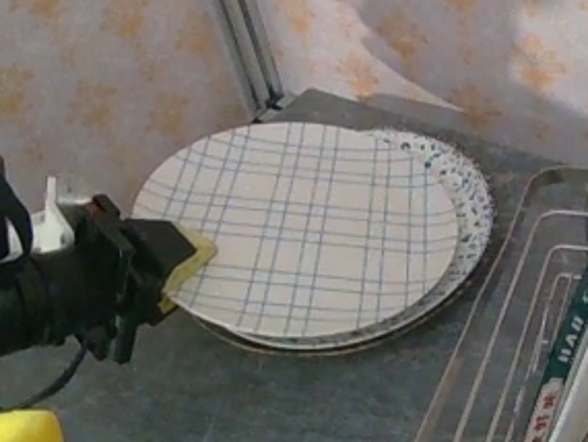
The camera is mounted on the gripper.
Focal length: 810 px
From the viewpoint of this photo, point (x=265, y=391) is sixty-one centimetres away.
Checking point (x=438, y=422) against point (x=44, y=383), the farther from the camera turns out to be point (x=44, y=383).
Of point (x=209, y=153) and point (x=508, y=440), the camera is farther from point (x=209, y=153).
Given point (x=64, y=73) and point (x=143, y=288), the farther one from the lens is point (x=64, y=73).
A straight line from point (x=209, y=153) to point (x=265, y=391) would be twenty-four centimetres long.
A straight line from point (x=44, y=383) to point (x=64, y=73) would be twenty-eight centimetres long.
